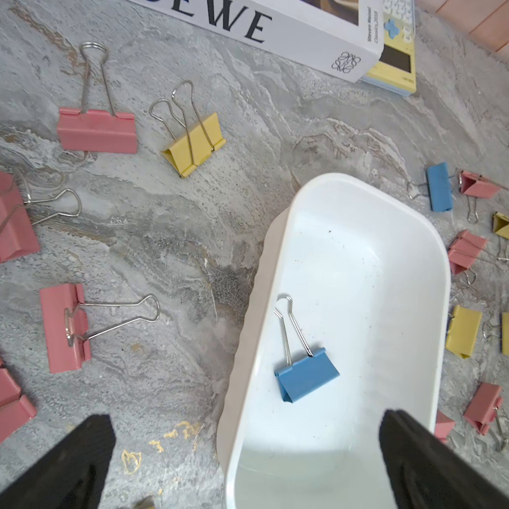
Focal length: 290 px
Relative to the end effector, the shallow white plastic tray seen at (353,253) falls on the right.
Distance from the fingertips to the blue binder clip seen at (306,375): 16.2 centimetres.
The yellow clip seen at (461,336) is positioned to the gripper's right.
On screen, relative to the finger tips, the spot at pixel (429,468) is lower.
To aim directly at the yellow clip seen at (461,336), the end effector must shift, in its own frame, down.
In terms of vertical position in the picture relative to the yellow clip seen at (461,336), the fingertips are further down.
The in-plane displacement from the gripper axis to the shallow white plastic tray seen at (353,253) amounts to 10.8 centimetres right and 3.5 centimetres down.
